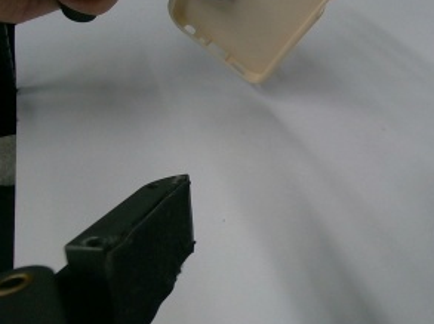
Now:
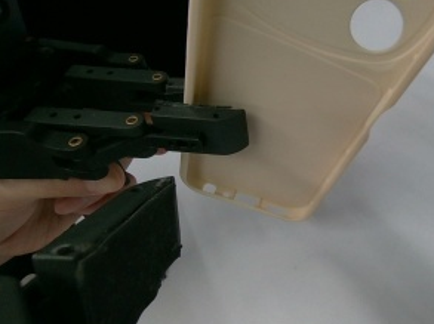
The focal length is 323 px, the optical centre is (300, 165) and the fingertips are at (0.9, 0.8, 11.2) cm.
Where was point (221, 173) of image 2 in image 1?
[201, 18]
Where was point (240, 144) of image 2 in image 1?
out of view
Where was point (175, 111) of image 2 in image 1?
out of view
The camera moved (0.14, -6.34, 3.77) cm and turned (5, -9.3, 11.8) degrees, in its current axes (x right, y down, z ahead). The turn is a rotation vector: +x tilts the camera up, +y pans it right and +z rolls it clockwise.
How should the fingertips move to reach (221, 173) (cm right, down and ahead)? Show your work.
In image 1: (201, 18)
Lens distortion: small
Without the rotation = (201, 18) rotated by (-5, 9.3, -11.8) degrees = (235, 72)
Disparity in y = 72 - 173 = -101 px
Pixels from centre = 72 - 165 = -93 px
Depth = (focal length · move down - pixels from centre · move ahead) / disparity = (323 · (-6.34) - (-93) · 3.77) / (-101) = (-2047.82 - (-350.61)) / (-101) = -1697.21 / (-101) = 16.8 cm
Right of the camera = (x - centre x) · depth / focal length = (221 - 300) · 16.8 / 323 = -4.1 cm
Down from the camera = (y - centre y) · depth / focal length = (173 - 165) · 16.8 / 323 = 0.4 cm
From the fingertips = (right, down, depth) - fingertips = (-4.1, 0.4, 16.8) - (0.9, 0.8, 11.2) = (-5.0, -0.4, 5.6) cm
Would the fingertips close on that exact spot? no
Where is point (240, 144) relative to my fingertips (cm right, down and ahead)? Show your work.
In image 1: out of view, so can't triangulate
Estimated depth ≈ 14.4 cm
Right of the camera = (x - centre x) · depth / focal length = (240 - 300) · 14.4 / 323 = -2.7 cm
Down from the camera = (y - centre y) · depth / focal length = (144 - 165) · 14.4 / 323 = -0.9 cm
From the fingertips = (right, down, depth) - fingertips = (-2.7, -0.9, 14.4) - (0.9, 0.8, 11.2) = (-3.6, -1.7, 3.2) cm
Would the fingertips close on that exact spot? no
